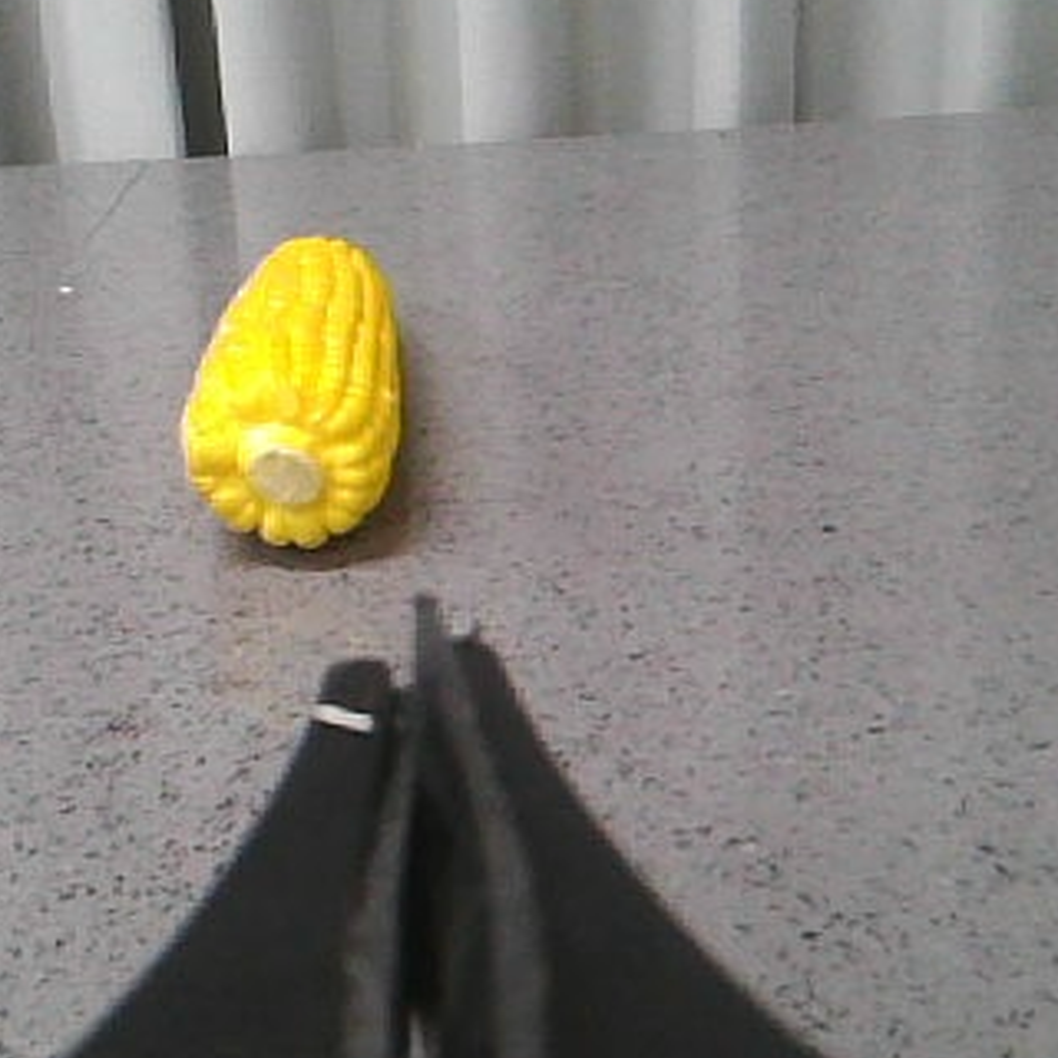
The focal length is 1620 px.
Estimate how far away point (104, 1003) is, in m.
0.25
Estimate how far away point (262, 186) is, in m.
0.71
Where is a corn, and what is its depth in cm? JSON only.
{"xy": [302, 391], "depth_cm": 36.9}
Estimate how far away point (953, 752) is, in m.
0.29
